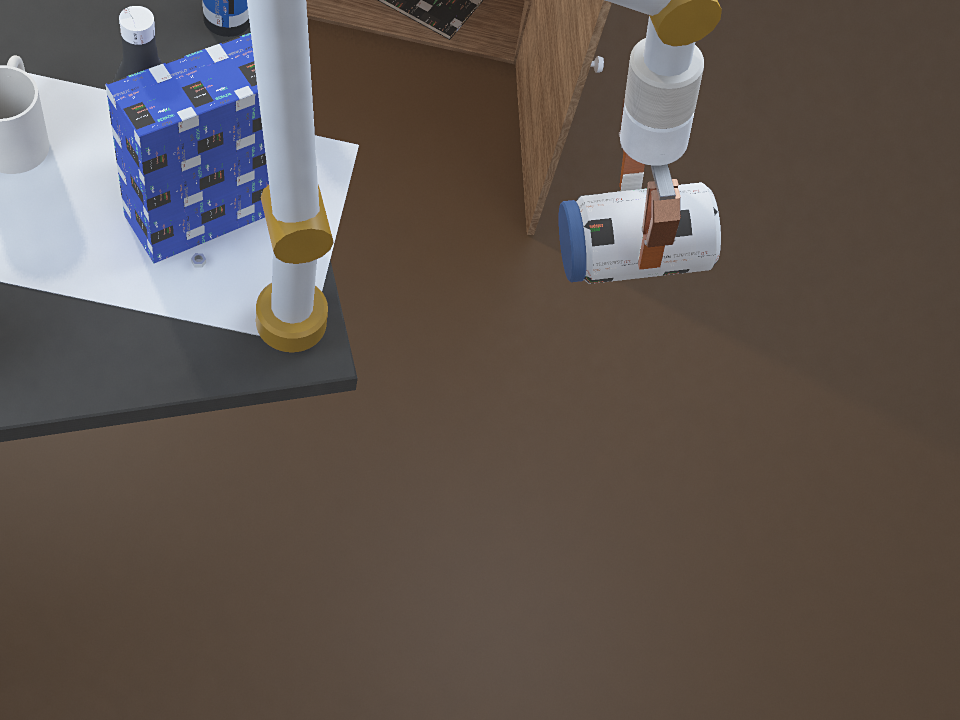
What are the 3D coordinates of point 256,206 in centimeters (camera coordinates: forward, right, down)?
(131.0, -22.8, -15.6)

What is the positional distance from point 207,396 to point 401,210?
133.3 cm

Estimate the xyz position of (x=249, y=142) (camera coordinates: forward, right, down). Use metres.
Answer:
(1.214, -0.218, -0.205)

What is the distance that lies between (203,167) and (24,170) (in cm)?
23.5

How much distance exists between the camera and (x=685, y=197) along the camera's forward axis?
127.4 cm

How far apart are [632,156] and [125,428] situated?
1313mm

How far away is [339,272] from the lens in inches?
95.44

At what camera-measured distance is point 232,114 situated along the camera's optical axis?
1.165 metres

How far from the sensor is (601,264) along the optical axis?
1269 millimetres

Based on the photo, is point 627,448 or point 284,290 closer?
point 284,290

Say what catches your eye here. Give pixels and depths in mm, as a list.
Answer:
- mug [24,128]: 1267 mm

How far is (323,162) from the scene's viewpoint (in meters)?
1.383

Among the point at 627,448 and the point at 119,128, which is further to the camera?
the point at 627,448

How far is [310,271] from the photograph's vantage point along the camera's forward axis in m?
1.173

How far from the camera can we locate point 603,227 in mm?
1260

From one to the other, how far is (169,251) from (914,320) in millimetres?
1752

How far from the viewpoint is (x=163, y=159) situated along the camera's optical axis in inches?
45.70

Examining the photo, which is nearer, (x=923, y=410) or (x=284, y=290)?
(x=284, y=290)
